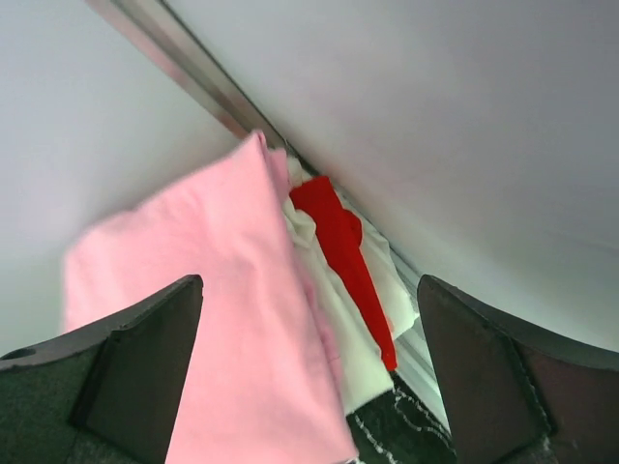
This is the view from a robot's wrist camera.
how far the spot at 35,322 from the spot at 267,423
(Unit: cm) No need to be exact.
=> 30 centimeters
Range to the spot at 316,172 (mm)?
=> 337 millimeters
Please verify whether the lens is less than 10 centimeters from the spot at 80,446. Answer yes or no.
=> yes
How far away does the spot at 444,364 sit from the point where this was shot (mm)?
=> 122 millimeters
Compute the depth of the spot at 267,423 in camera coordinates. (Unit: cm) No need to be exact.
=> 24 centimeters
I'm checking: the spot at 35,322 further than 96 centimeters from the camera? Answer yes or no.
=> no
